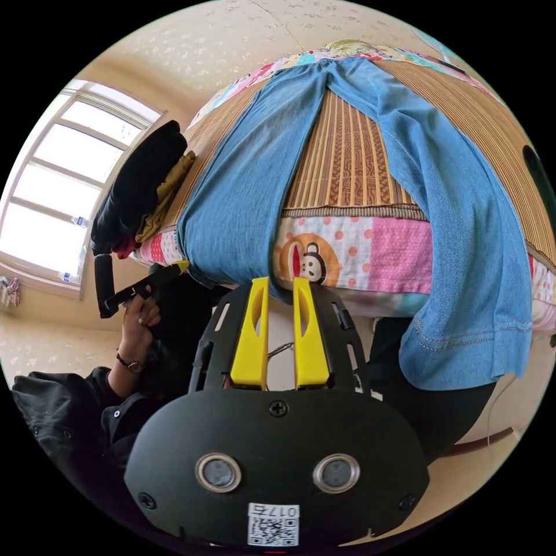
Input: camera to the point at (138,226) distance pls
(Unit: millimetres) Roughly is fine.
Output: roughly 429 millimeters
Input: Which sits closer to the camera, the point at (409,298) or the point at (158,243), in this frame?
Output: the point at (409,298)
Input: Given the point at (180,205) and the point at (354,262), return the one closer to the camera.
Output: the point at (354,262)
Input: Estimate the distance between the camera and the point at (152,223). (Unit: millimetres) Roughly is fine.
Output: roughly 439 millimeters
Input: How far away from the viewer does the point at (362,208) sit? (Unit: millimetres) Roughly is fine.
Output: roughly 154 millimeters
